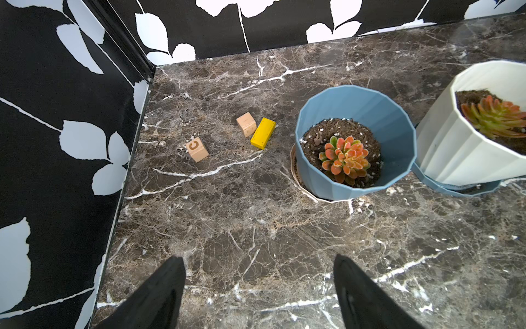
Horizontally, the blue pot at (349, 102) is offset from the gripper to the right.
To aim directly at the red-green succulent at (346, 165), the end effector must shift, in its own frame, down.
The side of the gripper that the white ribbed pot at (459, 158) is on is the right.
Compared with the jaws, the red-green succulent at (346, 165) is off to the right.
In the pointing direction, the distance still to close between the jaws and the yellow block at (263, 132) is 28.8 centimetres.
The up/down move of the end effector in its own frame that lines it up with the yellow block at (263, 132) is 3.1 centimetres down.
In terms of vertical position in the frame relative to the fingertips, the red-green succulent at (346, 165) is further up.
